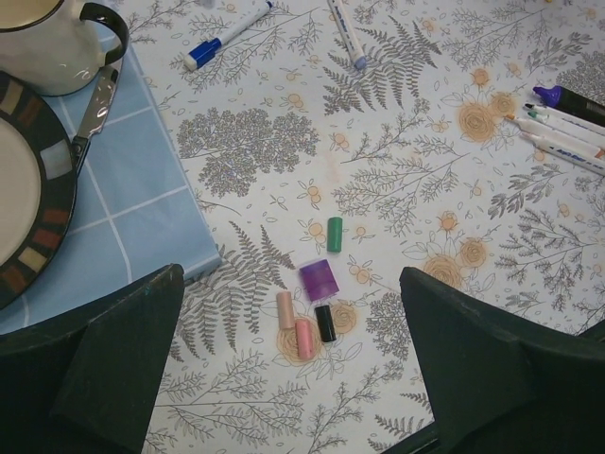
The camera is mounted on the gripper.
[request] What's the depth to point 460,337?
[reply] 9.7 centimetres
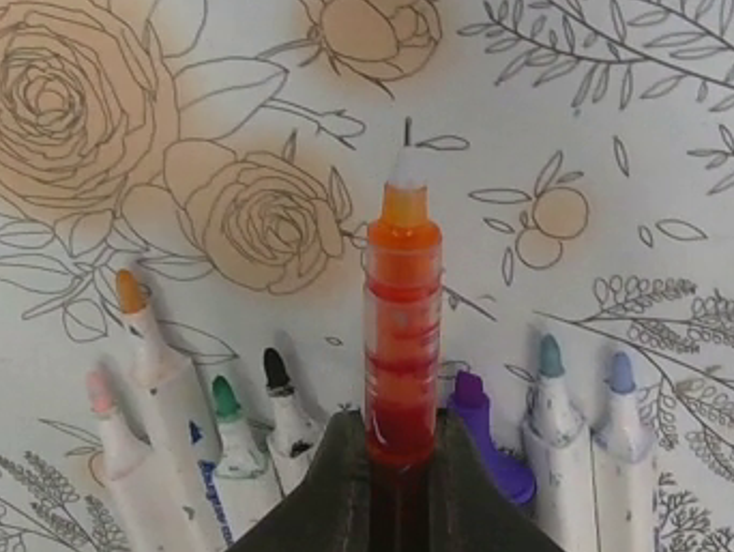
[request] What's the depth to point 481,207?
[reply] 14.9 centimetres
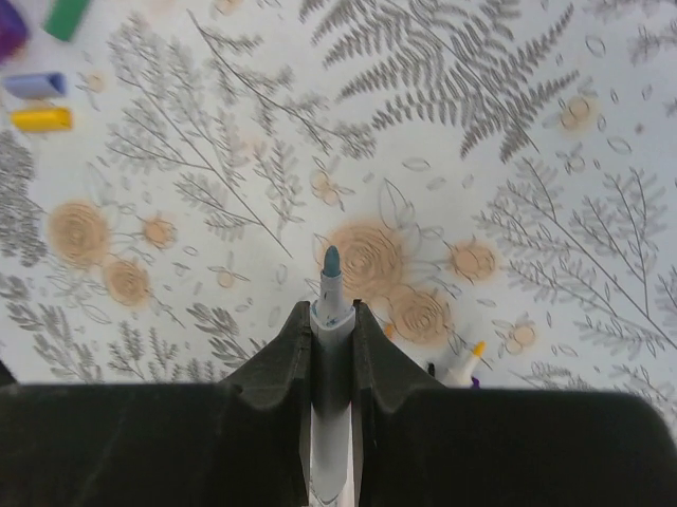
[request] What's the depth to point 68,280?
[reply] 25.4 centimetres
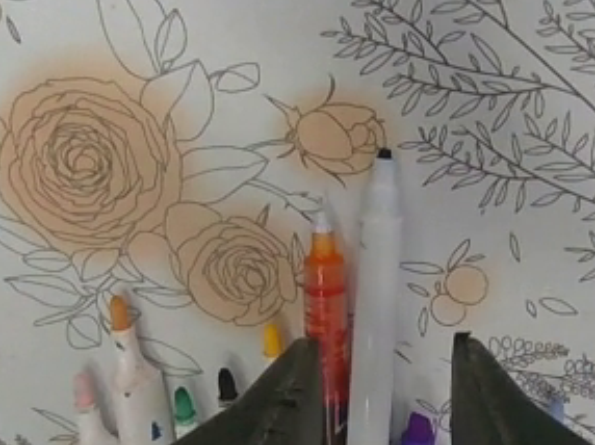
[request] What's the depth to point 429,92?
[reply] 17.1 centimetres
